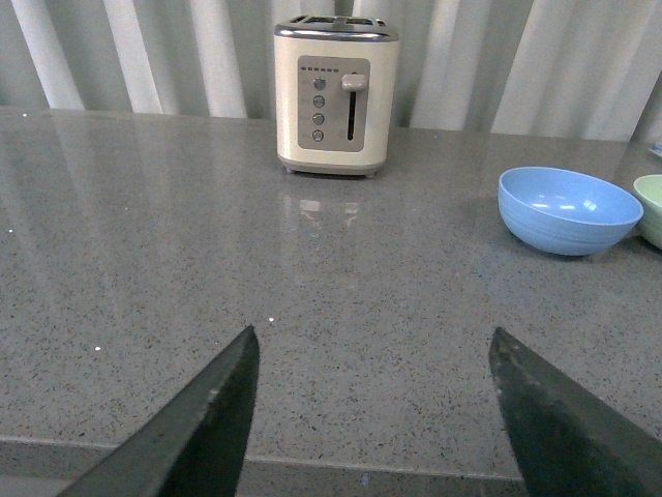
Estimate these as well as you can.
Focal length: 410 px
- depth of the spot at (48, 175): 55.3cm
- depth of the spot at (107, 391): 26.0cm
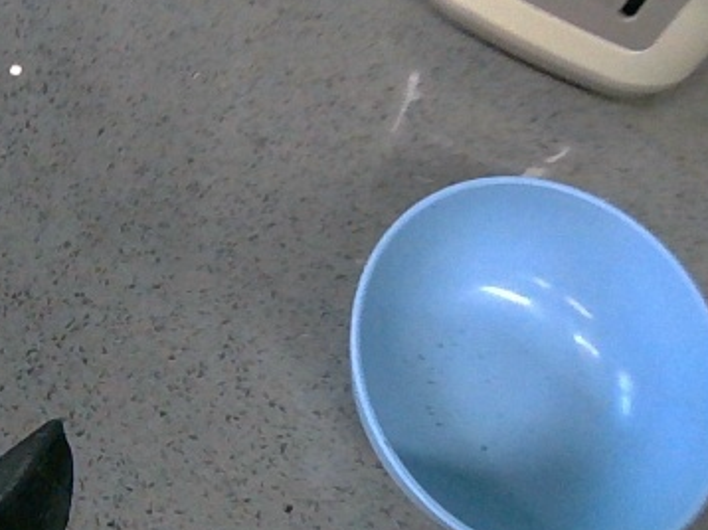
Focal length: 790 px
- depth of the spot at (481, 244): 29.4cm
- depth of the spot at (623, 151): 36.4cm
